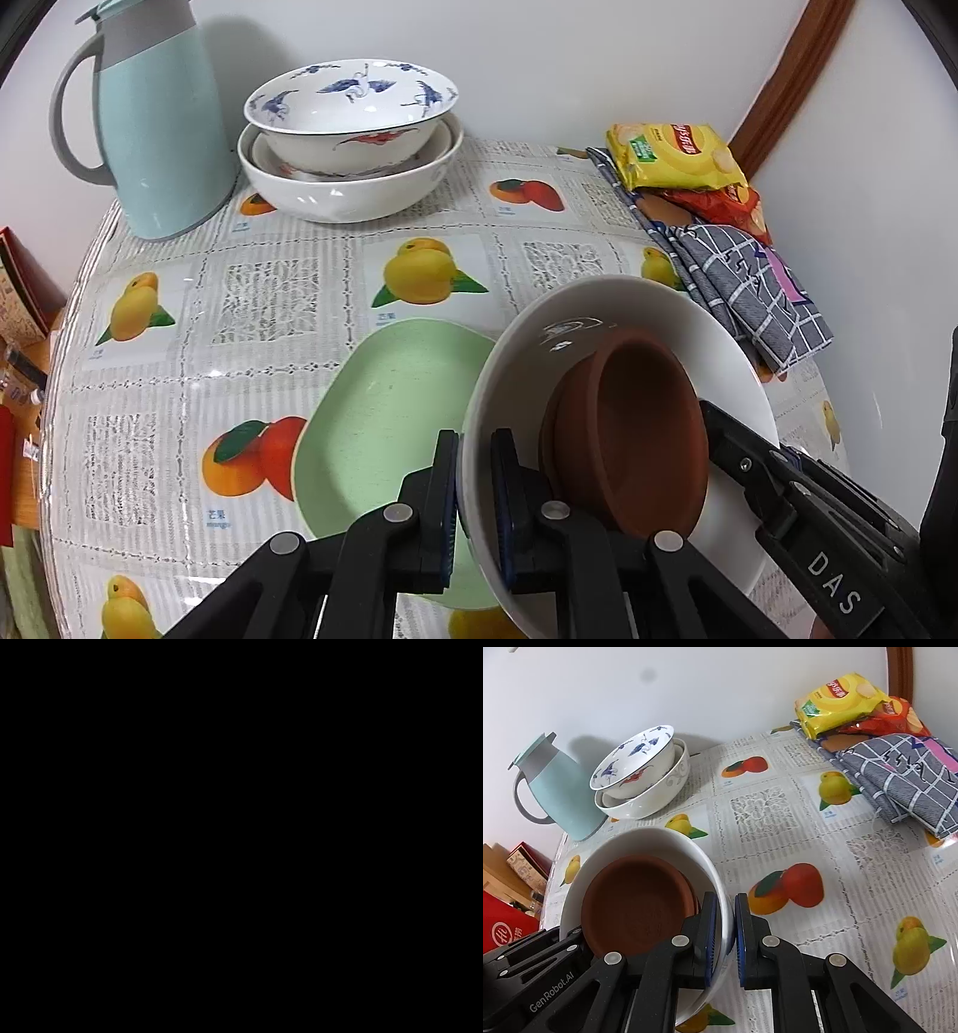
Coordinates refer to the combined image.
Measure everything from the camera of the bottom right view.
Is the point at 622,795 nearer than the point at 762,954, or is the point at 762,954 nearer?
the point at 762,954

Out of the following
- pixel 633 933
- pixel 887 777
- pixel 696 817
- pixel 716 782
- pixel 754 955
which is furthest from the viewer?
pixel 716 782

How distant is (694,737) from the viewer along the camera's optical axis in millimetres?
439

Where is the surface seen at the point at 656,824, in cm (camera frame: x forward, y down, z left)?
(35.1, -2.5, 10.7)

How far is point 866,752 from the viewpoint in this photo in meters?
0.246

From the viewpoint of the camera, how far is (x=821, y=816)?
26.4 centimetres

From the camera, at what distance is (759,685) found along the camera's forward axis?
1.196 feet

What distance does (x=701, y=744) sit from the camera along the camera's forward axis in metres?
0.453

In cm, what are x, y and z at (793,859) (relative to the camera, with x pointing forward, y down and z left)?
(24.2, 2.2, -8.4)

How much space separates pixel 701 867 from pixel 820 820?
20.3 centimetres

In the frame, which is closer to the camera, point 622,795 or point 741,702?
point 622,795

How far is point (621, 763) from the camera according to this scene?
0.400m

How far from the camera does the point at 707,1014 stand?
0.168 metres

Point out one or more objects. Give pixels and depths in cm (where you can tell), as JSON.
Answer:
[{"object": "white bowl", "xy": [651, 839], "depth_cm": 13.8}, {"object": "brown clay dish", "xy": [639, 906], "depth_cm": 12.4}, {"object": "light blue thermos jug", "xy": [555, 782], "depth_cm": 31.3}, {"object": "folded grey checked cloth", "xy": [915, 776]}]

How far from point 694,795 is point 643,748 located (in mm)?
171

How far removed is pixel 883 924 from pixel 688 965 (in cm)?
20.6

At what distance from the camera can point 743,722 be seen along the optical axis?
0.424 m

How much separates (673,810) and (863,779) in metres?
0.298
